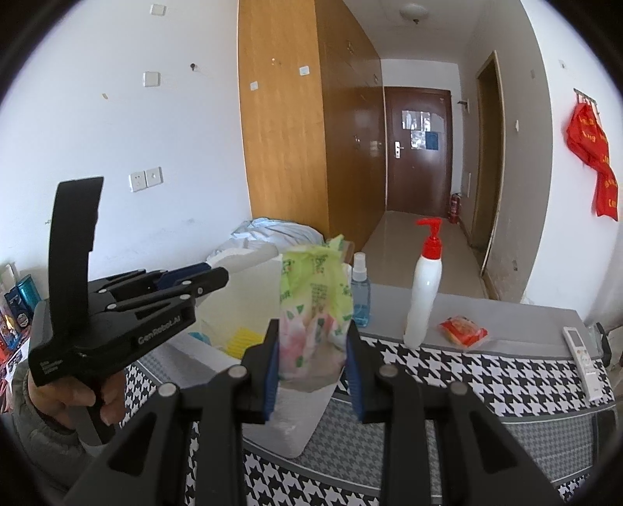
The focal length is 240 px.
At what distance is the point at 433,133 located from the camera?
279.1cm

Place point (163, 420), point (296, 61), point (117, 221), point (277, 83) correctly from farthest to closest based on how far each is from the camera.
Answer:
1. point (277, 83)
2. point (296, 61)
3. point (117, 221)
4. point (163, 420)

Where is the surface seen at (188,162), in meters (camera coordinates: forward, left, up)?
(1.068, 0.660, 0.545)

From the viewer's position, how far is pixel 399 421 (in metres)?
0.053

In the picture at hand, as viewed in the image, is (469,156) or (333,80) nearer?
(333,80)

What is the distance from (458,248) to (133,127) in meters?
2.982

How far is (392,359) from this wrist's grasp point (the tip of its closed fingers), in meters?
0.250

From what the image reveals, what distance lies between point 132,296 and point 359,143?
81.70 inches

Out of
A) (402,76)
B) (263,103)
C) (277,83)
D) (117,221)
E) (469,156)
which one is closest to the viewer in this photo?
(117,221)

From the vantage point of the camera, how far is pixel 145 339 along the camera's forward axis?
0.336 ft

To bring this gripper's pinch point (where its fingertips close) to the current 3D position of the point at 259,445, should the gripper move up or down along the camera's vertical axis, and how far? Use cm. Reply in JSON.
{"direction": "down", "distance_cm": 17.0}

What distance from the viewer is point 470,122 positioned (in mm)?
2069

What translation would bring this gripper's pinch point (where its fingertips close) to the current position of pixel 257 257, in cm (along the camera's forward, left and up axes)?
(9.2, 5.3, 4.4)

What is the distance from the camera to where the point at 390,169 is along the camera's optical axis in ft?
10.942

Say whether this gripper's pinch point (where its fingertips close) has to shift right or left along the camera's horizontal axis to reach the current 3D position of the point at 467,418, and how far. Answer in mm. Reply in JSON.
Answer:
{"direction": "right", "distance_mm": 46}

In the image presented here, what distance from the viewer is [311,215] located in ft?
4.820

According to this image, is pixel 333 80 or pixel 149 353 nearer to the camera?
pixel 149 353

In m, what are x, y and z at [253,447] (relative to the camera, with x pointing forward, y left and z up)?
(0.213, 0.069, -0.214)

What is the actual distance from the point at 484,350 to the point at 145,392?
549 mm

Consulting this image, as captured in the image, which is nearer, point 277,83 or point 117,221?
point 117,221

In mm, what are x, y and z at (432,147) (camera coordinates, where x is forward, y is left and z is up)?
(2902, -1780, 1742)

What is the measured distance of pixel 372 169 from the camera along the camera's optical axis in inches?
95.57

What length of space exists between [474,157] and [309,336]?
3036 millimetres

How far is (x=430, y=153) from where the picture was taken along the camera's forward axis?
295.5 cm

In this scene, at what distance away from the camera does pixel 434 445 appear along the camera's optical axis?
0.189 m

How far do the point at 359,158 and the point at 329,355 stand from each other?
2089 mm

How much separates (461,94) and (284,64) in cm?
291.7
